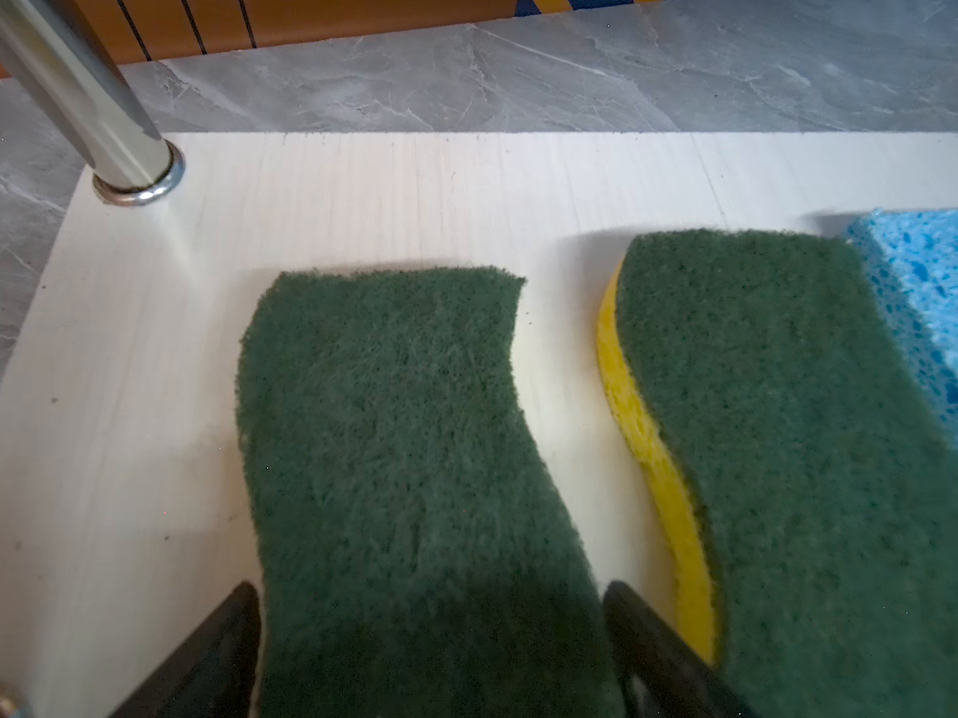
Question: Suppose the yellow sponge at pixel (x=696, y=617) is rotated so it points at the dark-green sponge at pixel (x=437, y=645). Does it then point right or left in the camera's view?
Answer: left

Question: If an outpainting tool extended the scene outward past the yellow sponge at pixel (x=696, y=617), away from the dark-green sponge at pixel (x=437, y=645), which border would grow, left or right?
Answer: right

